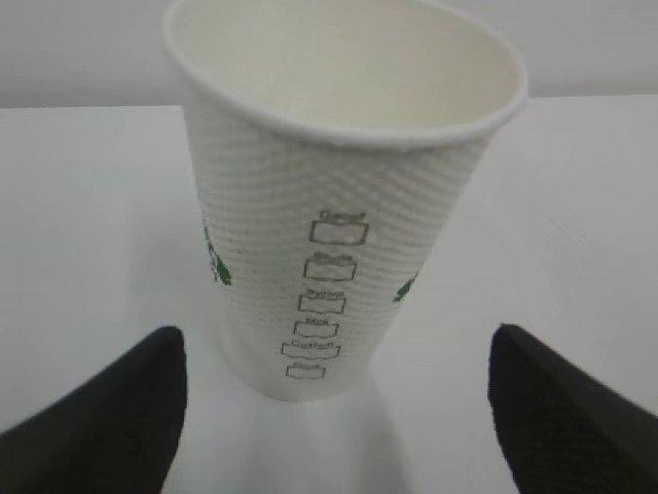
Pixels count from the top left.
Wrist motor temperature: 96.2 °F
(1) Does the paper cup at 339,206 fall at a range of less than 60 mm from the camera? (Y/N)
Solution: N
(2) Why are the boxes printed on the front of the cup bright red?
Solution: They aren't red; the boxes on the cup are drawn in dark outlines.
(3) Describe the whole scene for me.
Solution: A white paper cup with a textured side stands on a plain, pale surface. Its front has a column of small outlined boxes with labels, and bits of green leaf design show at its sides. Two dark, blurry gripper fingers reach in from the lower corners.
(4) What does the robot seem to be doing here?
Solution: It seems to be lining up its gripper to pick up a paper cup.
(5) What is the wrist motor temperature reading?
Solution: The wrist motor temperature reads 96.2 °F.
